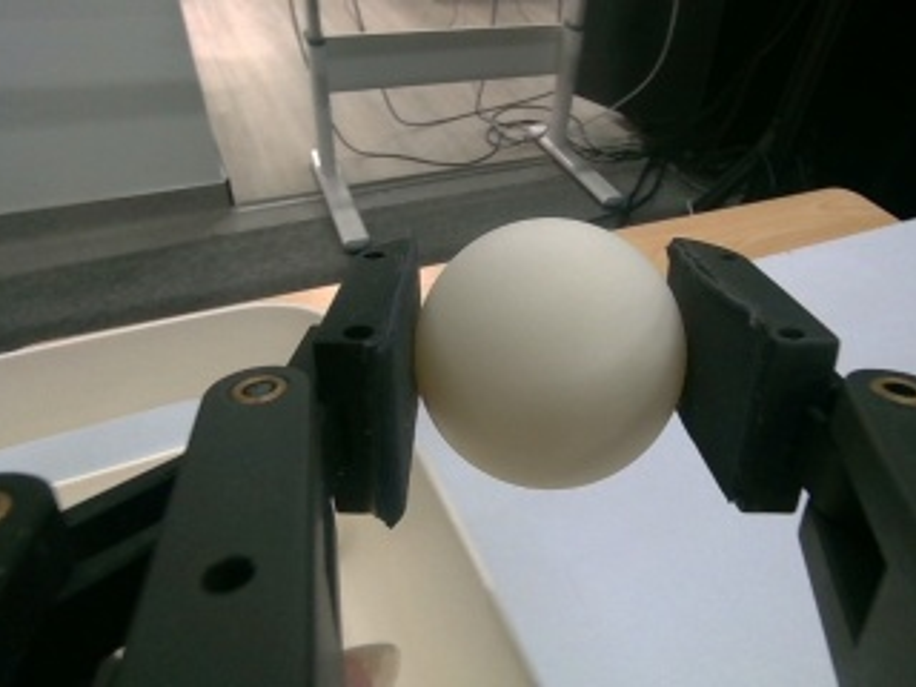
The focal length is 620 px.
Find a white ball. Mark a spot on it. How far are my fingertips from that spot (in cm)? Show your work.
Where the fingertips would meet: pixel (530, 316), depth ≈ 10.8 cm
White ball: pixel (551, 350), depth ≈ 9.5 cm
Ahead = object depth − fingertip depth = 9.5 − 10.8 = -1.3 cm
Right of the fingertips ≈ 0.3 cm
Down from the fingertips ≈ 0.6 cm
Distance = √(ahead² + right² + down²) = √((-1.3)² + 0.3² + 0.6²) = 1.5 cm
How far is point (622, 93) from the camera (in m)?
2.05
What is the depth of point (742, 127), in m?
1.77
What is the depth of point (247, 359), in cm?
22.7
